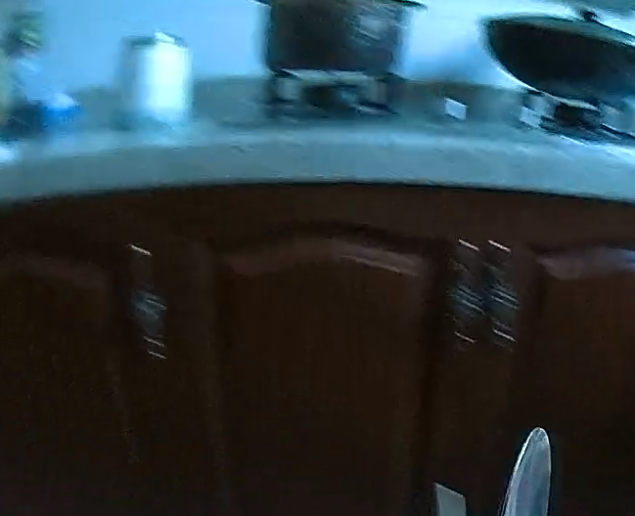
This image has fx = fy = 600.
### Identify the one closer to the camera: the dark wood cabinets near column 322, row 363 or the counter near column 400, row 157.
the counter

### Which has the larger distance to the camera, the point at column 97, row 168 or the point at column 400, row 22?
the point at column 400, row 22

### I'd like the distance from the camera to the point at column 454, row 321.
75.2 centimeters

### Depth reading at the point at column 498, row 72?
117.8 centimeters

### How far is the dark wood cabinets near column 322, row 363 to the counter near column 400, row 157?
28.1 centimeters

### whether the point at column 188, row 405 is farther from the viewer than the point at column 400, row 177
yep

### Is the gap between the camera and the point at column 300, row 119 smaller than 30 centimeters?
nope

